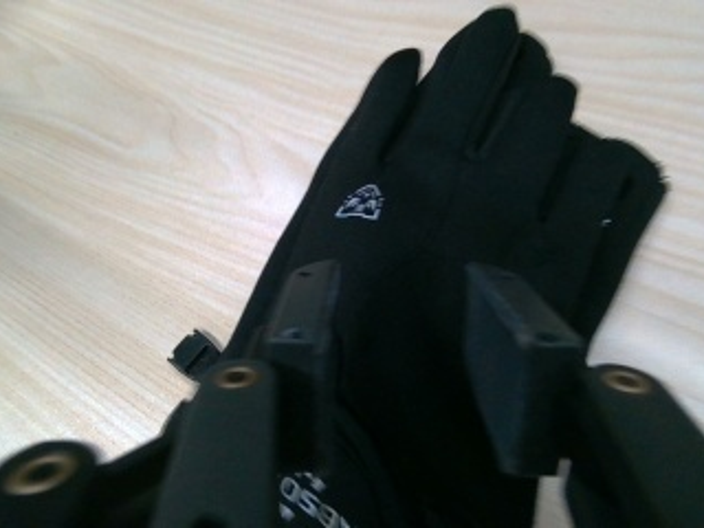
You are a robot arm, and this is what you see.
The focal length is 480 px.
- farther target (pixel [628, 49], pixel [311, 370]): pixel [628, 49]
- straight-line distance pixel [311, 370] to pixel [91, 416]: 121 mm
- d_depth(pixel [183, 38], pixel [12, 280]): 54 mm
- the black gloves at [460, 155] distance to camera: 152 mm
- direct distance pixel [12, 280]–the black gloves at [460, 155]: 178 mm
